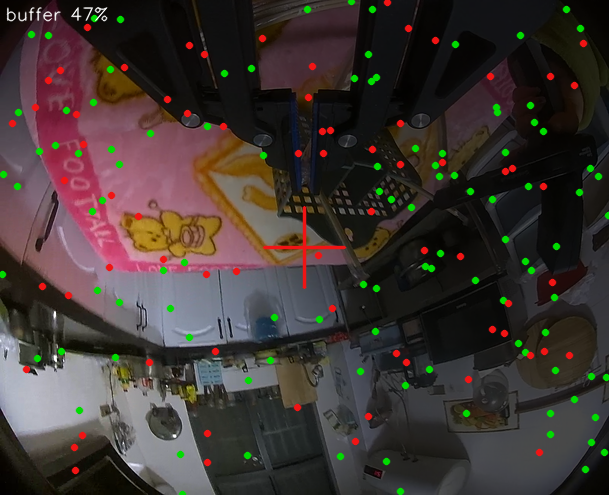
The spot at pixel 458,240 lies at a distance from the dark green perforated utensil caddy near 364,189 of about 106 cm.
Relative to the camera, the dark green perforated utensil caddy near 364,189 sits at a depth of 28 cm.
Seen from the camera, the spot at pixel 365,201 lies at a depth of 32 cm.
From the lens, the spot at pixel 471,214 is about 77 cm away.
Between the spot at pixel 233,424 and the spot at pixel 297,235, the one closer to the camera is the spot at pixel 297,235.
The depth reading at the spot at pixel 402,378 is 151 cm.
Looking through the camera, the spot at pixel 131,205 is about 31 cm away.
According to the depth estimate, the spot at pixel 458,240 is 105 cm from the camera.
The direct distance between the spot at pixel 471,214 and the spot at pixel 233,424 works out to 225 cm.
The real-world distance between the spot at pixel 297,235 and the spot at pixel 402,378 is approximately 164 cm.
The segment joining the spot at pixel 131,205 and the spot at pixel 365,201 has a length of 38 cm.
